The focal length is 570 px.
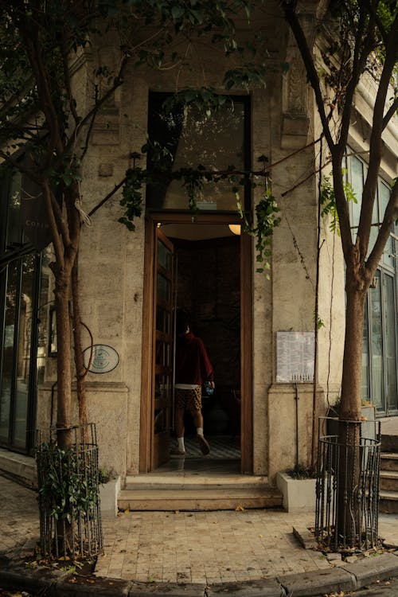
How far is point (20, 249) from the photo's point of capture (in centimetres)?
933

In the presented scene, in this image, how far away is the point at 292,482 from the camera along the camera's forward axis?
6.18m

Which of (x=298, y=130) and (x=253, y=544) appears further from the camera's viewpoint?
(x=298, y=130)

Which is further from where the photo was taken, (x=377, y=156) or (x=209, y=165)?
(x=209, y=165)

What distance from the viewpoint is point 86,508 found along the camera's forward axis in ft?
15.6

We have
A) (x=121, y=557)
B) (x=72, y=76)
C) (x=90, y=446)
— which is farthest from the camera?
(x=72, y=76)

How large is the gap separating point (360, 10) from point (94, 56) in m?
3.22

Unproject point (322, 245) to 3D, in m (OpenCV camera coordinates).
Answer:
(1.55, -0.66, 7.07)

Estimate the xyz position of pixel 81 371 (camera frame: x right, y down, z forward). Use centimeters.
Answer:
(-133, 83, 641)

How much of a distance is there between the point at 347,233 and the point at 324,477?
2.22 m

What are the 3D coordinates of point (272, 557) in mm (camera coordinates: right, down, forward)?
(613, 2157, 4707)

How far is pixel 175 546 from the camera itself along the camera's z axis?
498 cm

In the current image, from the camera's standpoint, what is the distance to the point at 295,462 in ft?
21.6

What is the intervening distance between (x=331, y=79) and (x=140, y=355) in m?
4.49

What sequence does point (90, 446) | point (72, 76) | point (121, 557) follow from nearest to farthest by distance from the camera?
point (121, 557) < point (90, 446) < point (72, 76)

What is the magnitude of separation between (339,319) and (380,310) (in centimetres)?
264

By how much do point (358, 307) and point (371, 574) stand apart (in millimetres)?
2197

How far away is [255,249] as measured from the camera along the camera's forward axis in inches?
276

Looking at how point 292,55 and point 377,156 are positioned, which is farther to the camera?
point 292,55

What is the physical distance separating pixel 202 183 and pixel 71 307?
87.8 inches

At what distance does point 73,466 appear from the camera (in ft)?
15.7

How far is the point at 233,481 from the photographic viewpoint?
655 centimetres

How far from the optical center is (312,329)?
686 centimetres
